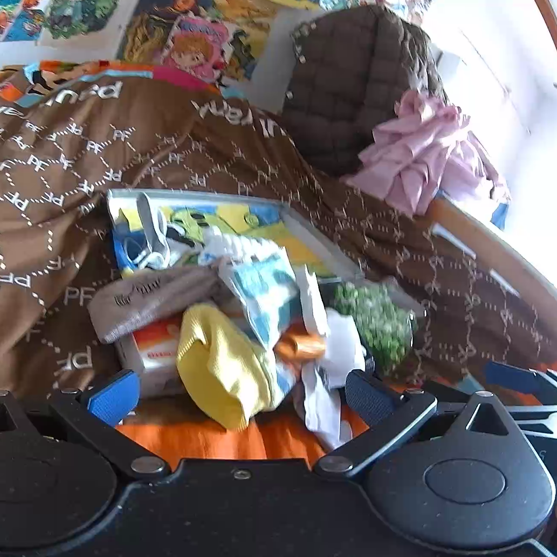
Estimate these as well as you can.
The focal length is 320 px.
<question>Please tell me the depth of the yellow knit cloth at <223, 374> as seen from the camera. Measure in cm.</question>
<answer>roughly 22.9 cm</answer>
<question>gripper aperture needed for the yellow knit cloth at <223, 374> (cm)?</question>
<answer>roughly 6.4 cm</answer>
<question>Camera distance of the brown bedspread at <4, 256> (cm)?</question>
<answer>roughly 23.3 cm</answer>
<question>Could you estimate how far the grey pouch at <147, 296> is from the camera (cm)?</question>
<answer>roughly 24.5 cm</answer>
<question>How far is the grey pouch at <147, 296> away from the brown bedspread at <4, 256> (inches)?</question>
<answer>roughly 5.9 in</answer>
